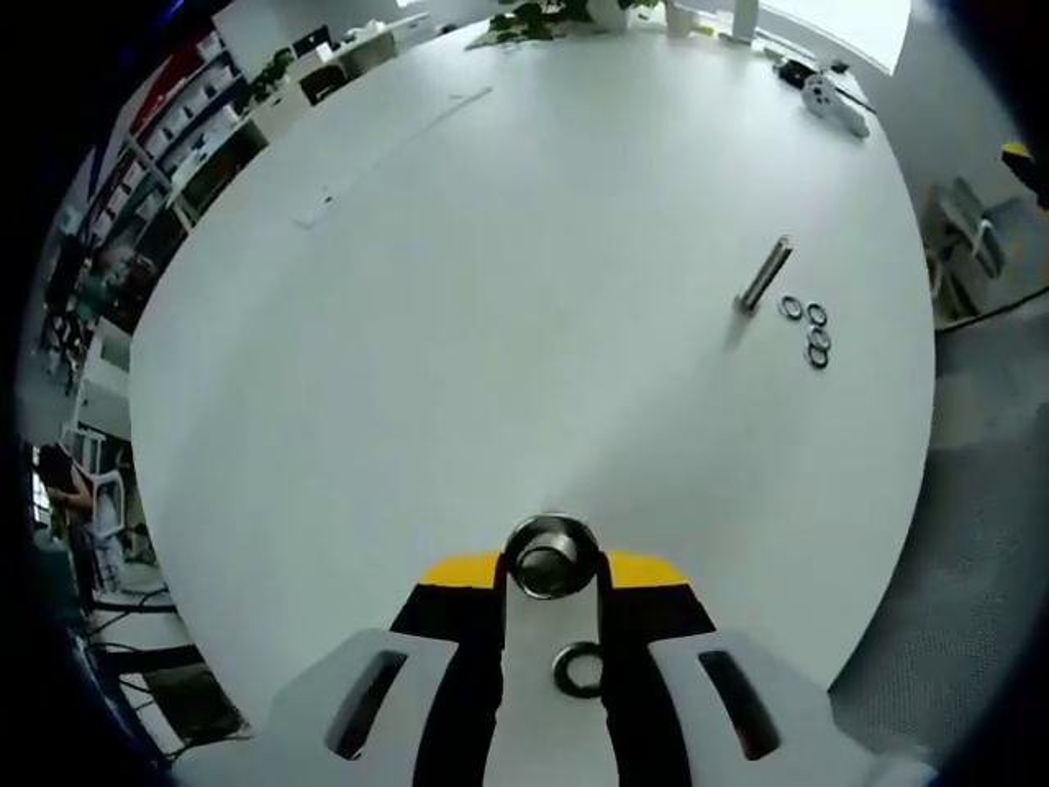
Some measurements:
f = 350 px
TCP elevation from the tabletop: 4 cm
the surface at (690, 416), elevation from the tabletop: 0 cm
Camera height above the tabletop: 17 cm
